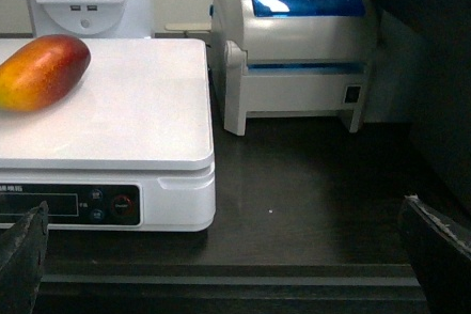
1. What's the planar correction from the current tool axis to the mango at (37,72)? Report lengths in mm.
left by 141 mm, down by 85 mm
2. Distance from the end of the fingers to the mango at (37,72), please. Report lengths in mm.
roughly 323 mm
